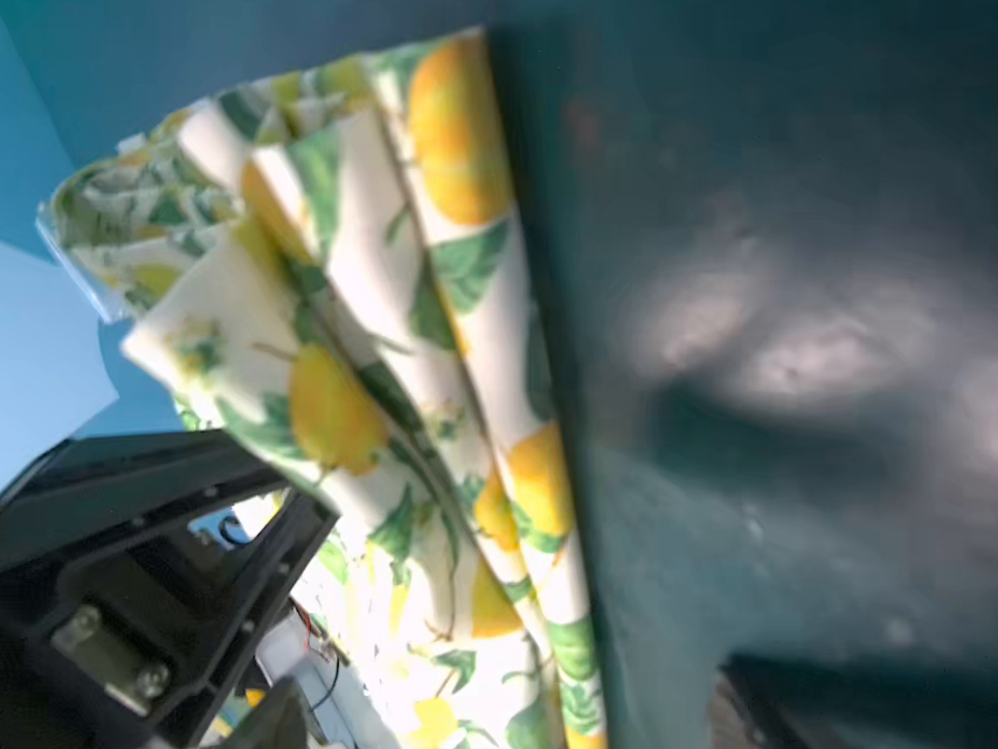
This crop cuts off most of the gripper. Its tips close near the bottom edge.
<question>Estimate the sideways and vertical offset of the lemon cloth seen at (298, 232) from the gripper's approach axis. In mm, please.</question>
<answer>Left by 30 mm / up by 69 mm</answer>
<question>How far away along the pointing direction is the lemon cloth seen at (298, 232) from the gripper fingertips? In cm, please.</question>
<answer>2.7 cm</answer>
